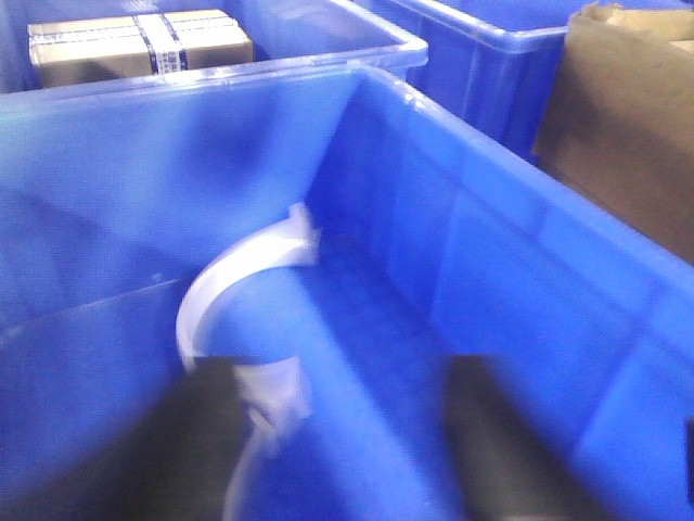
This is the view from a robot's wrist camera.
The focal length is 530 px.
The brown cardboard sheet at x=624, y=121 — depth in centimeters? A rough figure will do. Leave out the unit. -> 48
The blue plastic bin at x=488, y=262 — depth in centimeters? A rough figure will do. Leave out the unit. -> 34
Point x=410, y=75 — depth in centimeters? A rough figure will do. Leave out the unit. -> 49
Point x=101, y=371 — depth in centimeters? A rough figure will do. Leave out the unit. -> 37
